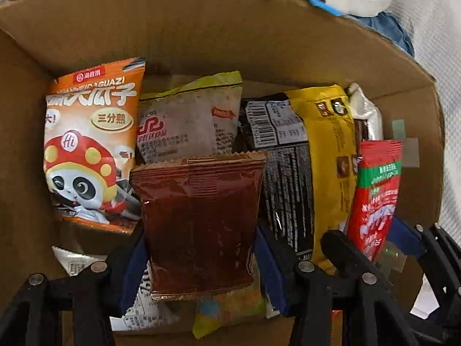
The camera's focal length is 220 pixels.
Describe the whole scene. Several colourful sealed packets are seen from above inside an open brown container, including an orange one with a cartoon panda in a red hat. A dark gripper reaches in from the bottom of the photo, with a plain reddish-brown packet between its two fingers. Pale fabric shows outside the container on the right.
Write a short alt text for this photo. A gripper with a brown packet between its fingers over a cardboard box of assorted packaged goods.
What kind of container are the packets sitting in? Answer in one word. Box
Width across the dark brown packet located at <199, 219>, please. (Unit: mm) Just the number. 55
